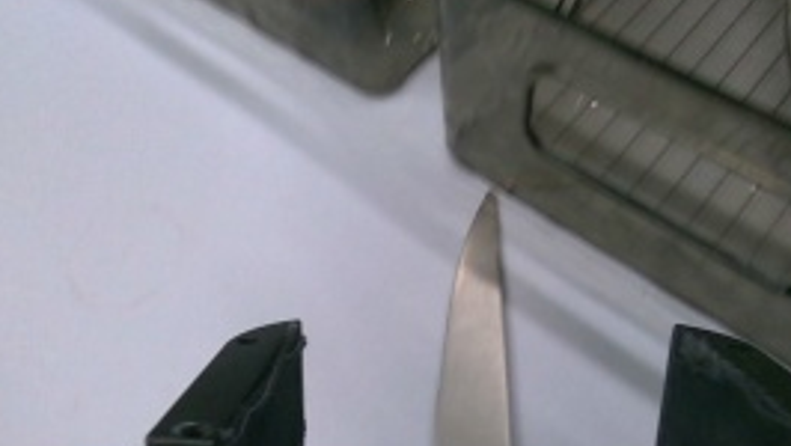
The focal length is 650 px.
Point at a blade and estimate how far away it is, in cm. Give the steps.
Pixel: (474, 393)
Edges: (439, 396), (507, 394)
Size in pixels = √((507 - 439)² + (396 - 394)²) = 68 px
True size ≈ 1.9 cm
Depth = focal length × true size / size in pixels = 650 × 1.9 / 68 = 18.2 cm
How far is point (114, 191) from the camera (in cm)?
22.5
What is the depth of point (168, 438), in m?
0.067
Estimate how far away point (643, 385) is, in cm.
17.9
